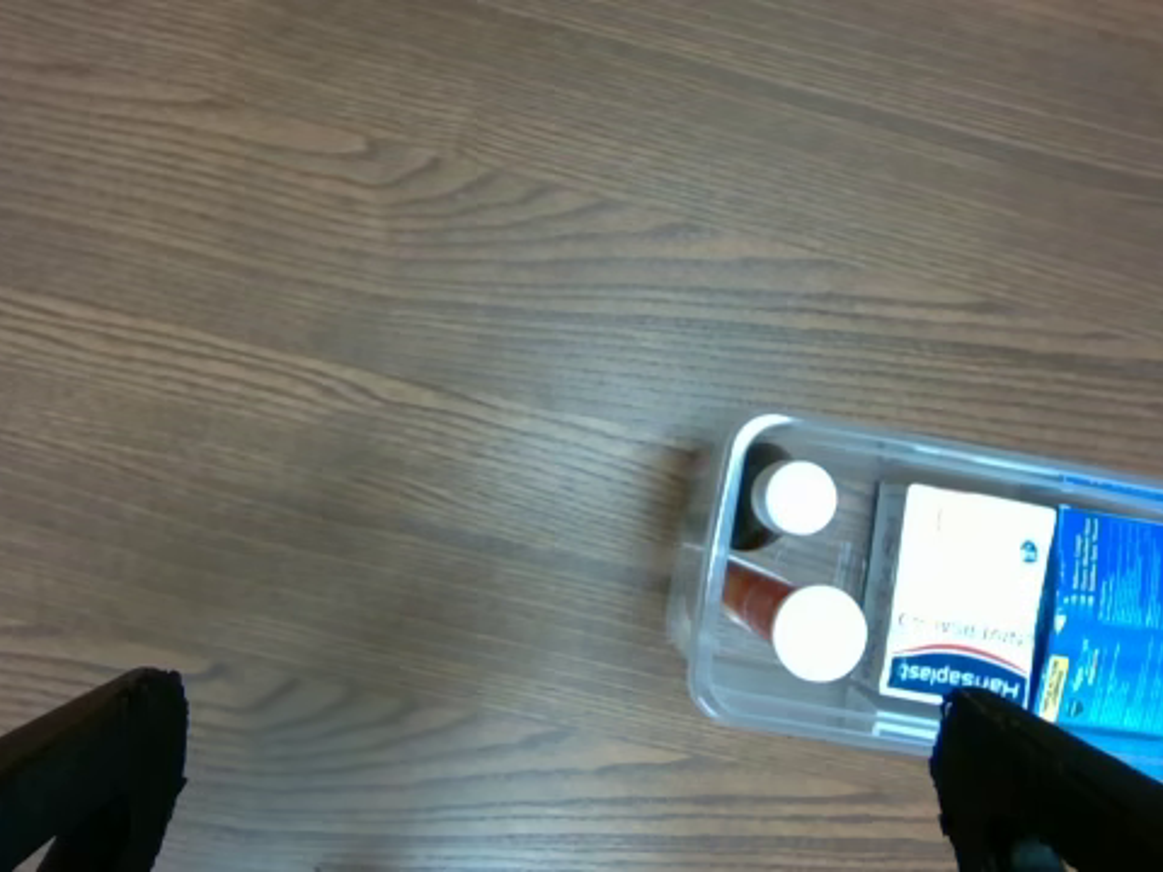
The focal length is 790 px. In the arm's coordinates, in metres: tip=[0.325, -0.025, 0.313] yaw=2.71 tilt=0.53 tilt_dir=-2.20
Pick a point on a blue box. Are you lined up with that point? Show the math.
Blue box: pixel (1123, 568)
Going straight down, the gripper lands at: (482, 542)
Offset right in the picture ≈ 0.329 m
Offset up in the picture ≈ -0.009 m
Picture right, in the arm's axes = (cos(yaw), sin(yaw)) = (cos(2.71), sin(2.71)) = (-0.908, 0.418)
Picture up, in the arm's axes = (-sin(yaw), cos(yaw)) = (-0.418, -0.908)
Move = offset right × picture right + offset up × picture up = 0.329 × (-0.908, 0.418) + (-0.009) × (-0.418, -0.908) = (-0.295, 0.146) m
Goal = tip + move = (0.325, -0.025) + (-0.295, 0.146) = (0.030, 0.121) m
Length of the move = √((-0.295)² + 0.146²) = 0.329 m
Lined up (within 0.02 m)? 0.329 ≥ 0.02, so no
